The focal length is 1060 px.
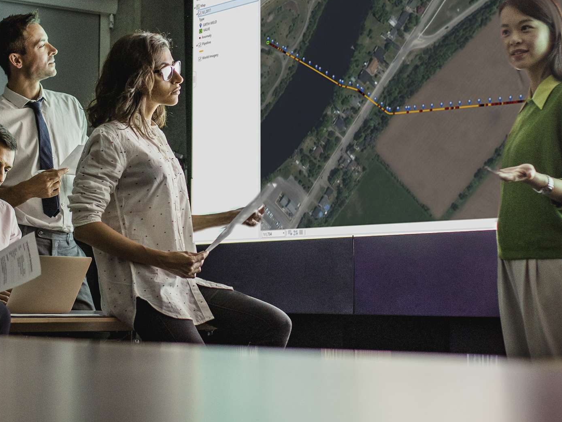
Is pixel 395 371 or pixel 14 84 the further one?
pixel 14 84

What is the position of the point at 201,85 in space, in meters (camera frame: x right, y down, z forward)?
(-0.34, -0.53, 4.47)

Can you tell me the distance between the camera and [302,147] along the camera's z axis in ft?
13.1

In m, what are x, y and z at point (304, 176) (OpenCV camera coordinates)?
(0.09, -0.13, 4.00)

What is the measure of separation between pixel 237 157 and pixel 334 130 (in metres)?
0.56

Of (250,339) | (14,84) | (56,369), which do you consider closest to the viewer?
(56,369)

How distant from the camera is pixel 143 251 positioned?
225 cm

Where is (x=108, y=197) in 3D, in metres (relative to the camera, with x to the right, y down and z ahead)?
(-0.38, -0.03, 2.32)

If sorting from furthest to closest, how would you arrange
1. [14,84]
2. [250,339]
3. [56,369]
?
[14,84]
[250,339]
[56,369]

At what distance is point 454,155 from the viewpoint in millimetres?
3432

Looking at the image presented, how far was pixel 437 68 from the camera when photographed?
3526mm

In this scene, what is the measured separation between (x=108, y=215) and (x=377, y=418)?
219 centimetres

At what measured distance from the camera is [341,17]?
12.7ft

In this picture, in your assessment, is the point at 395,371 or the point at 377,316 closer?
the point at 395,371

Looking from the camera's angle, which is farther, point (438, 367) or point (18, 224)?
point (18, 224)

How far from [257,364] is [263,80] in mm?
3805

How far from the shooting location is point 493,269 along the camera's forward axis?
10.9 ft

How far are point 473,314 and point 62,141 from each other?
1386 mm

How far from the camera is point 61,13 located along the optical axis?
5.17m

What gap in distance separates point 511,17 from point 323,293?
4.04ft

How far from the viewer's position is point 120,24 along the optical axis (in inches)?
207

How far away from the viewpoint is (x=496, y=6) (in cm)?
335

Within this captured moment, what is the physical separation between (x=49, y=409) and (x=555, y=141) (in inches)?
103
